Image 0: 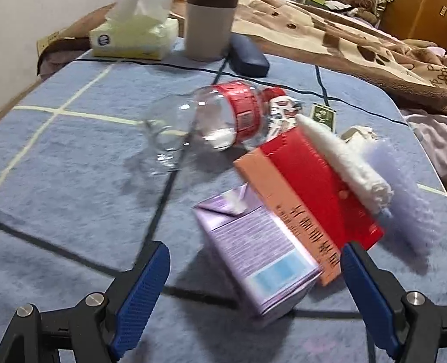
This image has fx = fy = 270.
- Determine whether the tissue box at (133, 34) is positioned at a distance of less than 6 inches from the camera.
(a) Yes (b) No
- (b) No
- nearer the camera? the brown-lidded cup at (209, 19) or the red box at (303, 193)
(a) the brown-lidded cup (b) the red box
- (b) the red box
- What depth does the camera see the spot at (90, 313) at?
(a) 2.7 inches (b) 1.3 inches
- (a) 2.7 inches
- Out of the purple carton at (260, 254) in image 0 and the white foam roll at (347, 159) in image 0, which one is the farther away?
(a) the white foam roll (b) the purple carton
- (a) the white foam roll
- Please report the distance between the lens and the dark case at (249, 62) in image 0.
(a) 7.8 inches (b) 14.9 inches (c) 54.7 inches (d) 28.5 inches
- (b) 14.9 inches
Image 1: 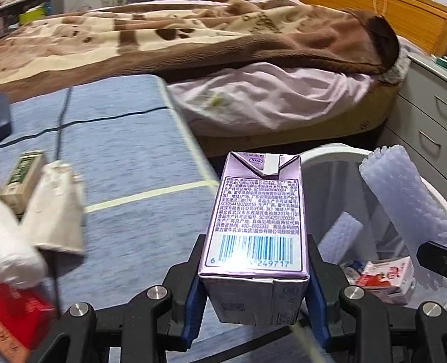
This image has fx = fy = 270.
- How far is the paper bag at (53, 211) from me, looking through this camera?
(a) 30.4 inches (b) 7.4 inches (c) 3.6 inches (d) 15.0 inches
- (b) 7.4 inches
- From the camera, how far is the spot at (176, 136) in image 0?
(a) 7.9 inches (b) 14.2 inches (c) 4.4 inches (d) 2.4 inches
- (a) 7.9 inches
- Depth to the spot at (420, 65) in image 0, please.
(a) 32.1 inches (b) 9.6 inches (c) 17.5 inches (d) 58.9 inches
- (a) 32.1 inches
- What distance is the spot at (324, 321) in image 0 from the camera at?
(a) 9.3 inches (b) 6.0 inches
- (b) 6.0 inches
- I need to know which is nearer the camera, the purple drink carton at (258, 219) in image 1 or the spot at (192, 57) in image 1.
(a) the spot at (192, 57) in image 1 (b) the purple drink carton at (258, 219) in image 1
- (b) the purple drink carton at (258, 219) in image 1
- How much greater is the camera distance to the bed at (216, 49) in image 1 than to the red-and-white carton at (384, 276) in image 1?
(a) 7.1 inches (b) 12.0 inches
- (b) 12.0 inches
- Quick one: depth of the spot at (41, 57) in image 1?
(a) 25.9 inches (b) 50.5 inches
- (a) 25.9 inches
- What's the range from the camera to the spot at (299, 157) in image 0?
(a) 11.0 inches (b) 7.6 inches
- (b) 7.6 inches
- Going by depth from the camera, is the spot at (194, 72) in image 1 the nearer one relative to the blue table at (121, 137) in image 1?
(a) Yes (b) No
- (b) No
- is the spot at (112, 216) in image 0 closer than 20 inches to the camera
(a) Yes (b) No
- (a) Yes
